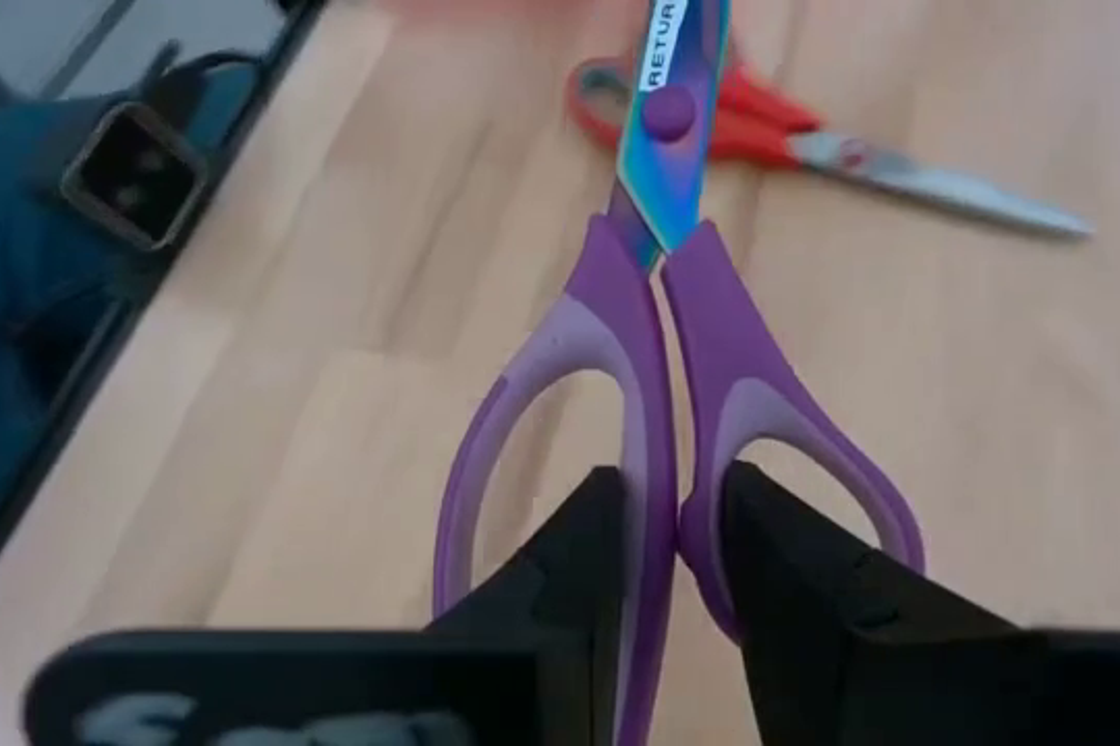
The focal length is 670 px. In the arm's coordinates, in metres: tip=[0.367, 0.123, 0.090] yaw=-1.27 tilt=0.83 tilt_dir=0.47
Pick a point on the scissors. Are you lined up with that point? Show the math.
Scissors: at (772, 135)
Where the gripper would land if lowered vertically: (665, 490)
Gap right in the image: about 0.038 m
Gap up in the image: about 0.155 m
Image right, in the arm's axes = (cos(yaw), sin(yaw)) = (cos(-1.27), sin(-1.27)) = (0.296, -0.955)
Image up, in the arm's axes = (-sin(yaw), cos(yaw)) = (0.955, 0.296)
Move = gap right * image right + gap up * image up = 0.038 * (0.296, -0.955) + 0.155 * (0.955, 0.296) = (0.159, 0.010) m
New position = tip + move = (0.367, 0.123) + (0.159, 0.010) = (0.526, 0.133) m
Length of the move = sqrt(0.159^2 + 0.010^2) = 0.159 m
Lined up (within 0.02 m)? 0.159 >= 0.02, so no
